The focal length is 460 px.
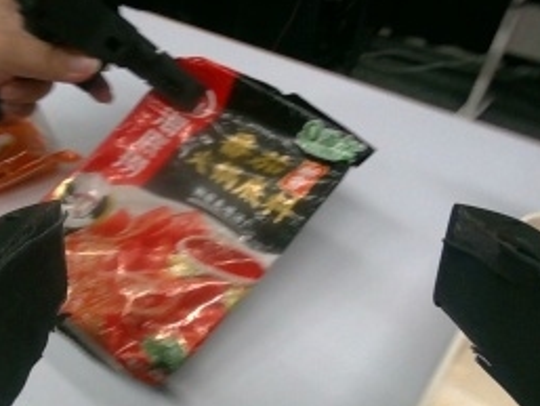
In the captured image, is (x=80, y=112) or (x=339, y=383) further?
(x=80, y=112)

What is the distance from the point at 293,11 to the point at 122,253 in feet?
4.86

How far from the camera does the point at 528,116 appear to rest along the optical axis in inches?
71.62

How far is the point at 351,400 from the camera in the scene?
24.9 cm

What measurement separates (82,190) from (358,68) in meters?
1.89

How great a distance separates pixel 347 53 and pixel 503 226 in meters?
1.89

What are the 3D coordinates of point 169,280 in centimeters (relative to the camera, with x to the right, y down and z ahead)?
(-5.7, 4.4, 25.3)

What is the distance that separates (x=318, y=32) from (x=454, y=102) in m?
0.60

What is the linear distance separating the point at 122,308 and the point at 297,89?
342 mm

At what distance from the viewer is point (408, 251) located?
0.34 metres

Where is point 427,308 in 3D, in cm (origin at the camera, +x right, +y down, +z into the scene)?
(9.7, 6.6, 30.1)

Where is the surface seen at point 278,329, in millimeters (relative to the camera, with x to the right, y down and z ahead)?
(4, 75, 276)

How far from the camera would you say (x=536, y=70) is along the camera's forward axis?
201.6 centimetres

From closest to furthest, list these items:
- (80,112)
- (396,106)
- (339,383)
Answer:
(339,383) < (80,112) < (396,106)

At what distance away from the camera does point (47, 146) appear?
1.226ft

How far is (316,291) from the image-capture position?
30.1cm

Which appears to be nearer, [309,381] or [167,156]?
[309,381]

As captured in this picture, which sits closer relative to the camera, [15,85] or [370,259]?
[15,85]

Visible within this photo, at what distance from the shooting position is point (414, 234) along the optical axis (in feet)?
1.15

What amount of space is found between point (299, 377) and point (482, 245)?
190mm

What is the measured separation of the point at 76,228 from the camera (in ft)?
0.89

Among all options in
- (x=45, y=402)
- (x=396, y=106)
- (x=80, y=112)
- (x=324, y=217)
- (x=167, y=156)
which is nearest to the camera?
(x=45, y=402)

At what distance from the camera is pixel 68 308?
0.23 metres
